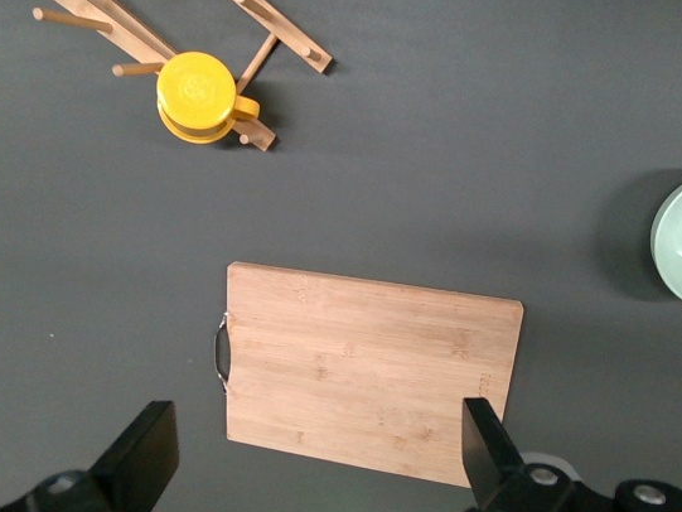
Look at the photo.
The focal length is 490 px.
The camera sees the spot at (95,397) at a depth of 677 mm.
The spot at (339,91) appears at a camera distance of 500 mm.
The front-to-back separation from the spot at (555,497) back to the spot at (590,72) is 350 mm.
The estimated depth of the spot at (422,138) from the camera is 496 mm.
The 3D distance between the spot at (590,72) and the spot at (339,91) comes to 242 mm.
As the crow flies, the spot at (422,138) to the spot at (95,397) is 556 mm.
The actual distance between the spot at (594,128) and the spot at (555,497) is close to 449 mm.
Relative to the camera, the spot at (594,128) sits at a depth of 461 mm.
